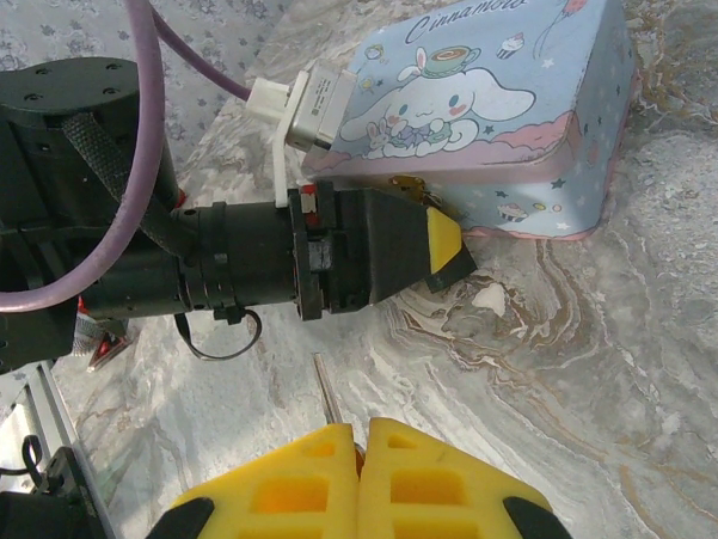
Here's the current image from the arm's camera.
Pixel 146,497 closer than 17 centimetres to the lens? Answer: No.
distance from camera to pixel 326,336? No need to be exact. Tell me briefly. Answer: In this image, the depth of pixel 326,336 is roughly 34 centimetres.
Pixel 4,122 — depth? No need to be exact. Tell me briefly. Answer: The distance from the camera to pixel 4,122 is 17 centimetres.
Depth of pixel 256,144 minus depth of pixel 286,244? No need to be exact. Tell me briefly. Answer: From the viewpoint, pixel 256,144 is farther than pixel 286,244 by approximately 31 centimetres.
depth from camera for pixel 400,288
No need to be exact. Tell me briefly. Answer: The z-distance from the camera to pixel 400,288 is 25 centimetres.
